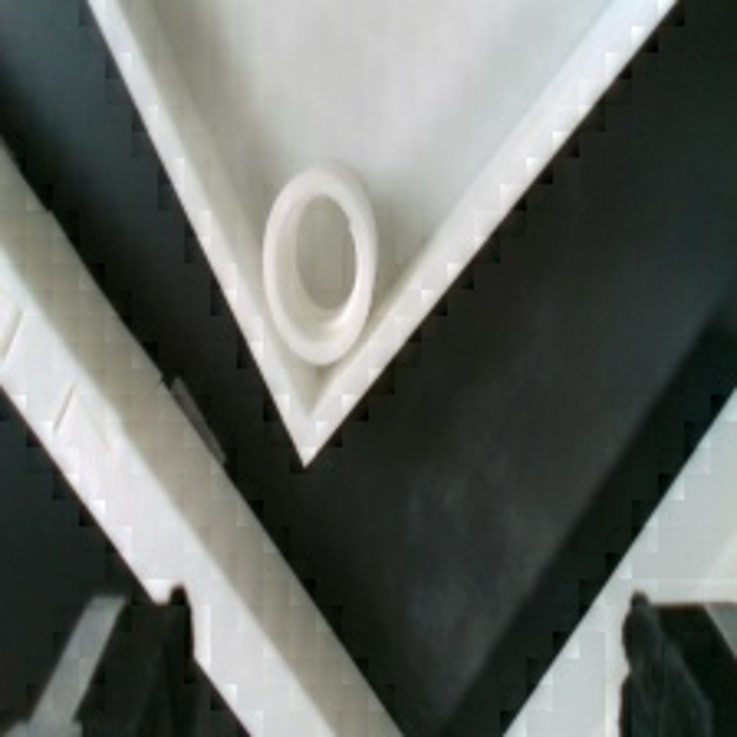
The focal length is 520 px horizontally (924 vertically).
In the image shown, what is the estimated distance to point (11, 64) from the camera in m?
0.172

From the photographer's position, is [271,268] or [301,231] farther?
[301,231]

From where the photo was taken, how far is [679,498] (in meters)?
0.171

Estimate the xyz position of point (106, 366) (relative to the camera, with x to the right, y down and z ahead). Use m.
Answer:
(-0.085, 0.001, 0.167)

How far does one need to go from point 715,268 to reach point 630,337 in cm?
3.0

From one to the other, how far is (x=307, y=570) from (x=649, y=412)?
0.414ft

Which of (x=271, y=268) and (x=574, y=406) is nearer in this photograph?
(x=271, y=268)

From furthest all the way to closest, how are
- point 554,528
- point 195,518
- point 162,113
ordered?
point 554,528 → point 195,518 → point 162,113

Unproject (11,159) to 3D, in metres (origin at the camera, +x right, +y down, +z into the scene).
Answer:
(-0.123, -0.039, 0.177)

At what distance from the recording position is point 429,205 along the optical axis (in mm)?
172

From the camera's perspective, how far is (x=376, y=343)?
15.2 cm

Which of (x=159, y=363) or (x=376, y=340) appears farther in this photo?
(x=159, y=363)

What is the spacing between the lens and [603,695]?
17.2cm

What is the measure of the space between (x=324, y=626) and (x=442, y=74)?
0.116 meters

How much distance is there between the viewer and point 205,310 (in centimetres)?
18.2

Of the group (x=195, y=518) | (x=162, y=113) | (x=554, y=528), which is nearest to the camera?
(x=162, y=113)

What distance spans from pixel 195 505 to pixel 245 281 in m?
0.049

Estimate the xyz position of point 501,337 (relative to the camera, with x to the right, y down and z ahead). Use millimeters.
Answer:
(44, -5, 179)

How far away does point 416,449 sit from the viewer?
0.611ft

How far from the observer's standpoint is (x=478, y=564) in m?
0.192

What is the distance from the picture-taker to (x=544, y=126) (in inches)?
5.57

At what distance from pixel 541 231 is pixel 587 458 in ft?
0.161

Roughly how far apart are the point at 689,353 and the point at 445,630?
0.101m
